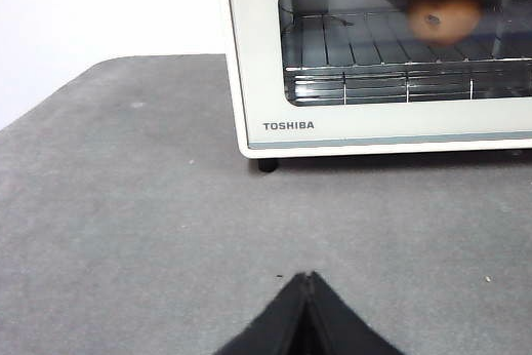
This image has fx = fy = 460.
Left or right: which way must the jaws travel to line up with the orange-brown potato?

Right

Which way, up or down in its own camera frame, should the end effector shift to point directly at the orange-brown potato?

Up

